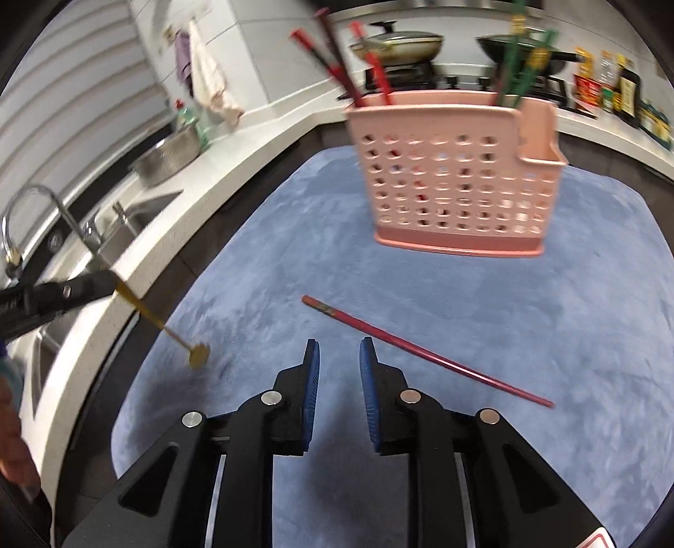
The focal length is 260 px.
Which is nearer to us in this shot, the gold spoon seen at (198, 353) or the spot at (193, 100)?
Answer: the gold spoon seen at (198, 353)
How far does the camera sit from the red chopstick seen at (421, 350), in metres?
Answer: The camera is 0.188 metres from the red chopstick seen at (421, 350).
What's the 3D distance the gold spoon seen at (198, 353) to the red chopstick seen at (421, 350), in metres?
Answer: They're about 0.222 metres apart.
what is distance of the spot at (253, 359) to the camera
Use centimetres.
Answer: Estimated at 22.6 centimetres.
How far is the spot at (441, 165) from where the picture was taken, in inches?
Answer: Maybe 6.9 inches.
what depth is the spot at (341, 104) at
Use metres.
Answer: That's 0.578 metres.
